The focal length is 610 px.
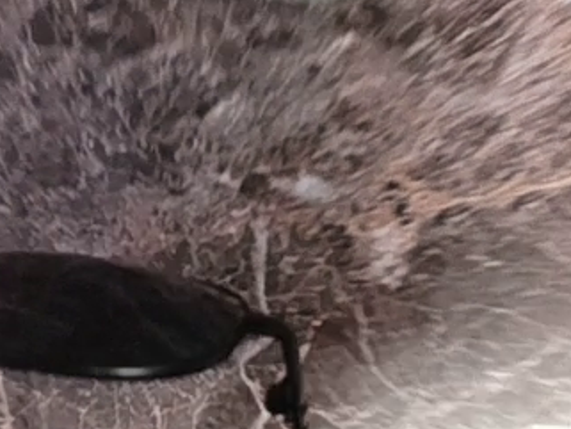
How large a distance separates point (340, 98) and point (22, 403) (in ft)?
0.418

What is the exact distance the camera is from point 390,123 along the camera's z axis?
0.148 metres

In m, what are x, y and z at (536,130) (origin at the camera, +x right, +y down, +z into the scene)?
(0.063, -0.021, 0.144)

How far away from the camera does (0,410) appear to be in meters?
0.168

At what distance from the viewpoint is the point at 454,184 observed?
0.147 metres

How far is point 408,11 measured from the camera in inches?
5.71

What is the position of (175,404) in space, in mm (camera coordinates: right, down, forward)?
(-30, 52, 160)

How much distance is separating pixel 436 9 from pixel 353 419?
108mm

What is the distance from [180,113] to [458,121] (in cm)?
7.0

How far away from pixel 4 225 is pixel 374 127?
0.106 metres

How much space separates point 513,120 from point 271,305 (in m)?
0.077

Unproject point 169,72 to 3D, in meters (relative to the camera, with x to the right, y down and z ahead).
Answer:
(-0.030, -0.037, 0.153)

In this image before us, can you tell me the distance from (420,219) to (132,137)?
3.02 inches

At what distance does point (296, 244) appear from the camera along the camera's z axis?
0.502 feet

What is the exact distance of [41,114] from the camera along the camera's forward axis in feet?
0.520

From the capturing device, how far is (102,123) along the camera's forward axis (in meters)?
0.156

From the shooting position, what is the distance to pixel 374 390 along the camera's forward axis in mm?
154

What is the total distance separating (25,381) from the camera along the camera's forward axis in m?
0.166
